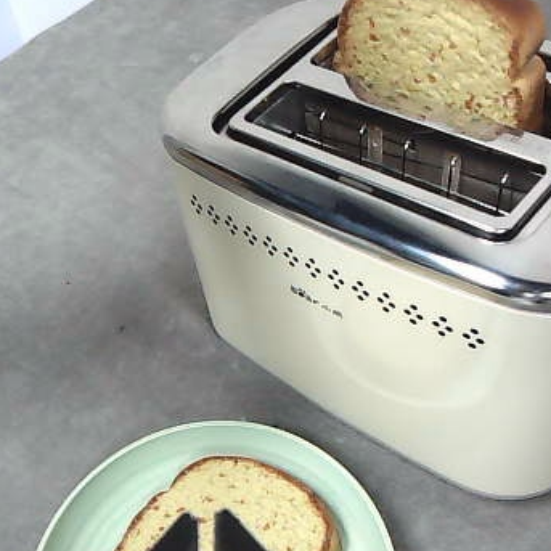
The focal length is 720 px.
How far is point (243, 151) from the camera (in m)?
0.35
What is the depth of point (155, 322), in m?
0.54
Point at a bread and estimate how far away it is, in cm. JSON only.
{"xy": [431, 47], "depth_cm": 34.2}
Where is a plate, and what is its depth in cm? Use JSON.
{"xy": [95, 514], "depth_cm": 44.0}
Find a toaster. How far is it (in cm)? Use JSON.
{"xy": [455, 288], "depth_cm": 28.9}
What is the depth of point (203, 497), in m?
0.42
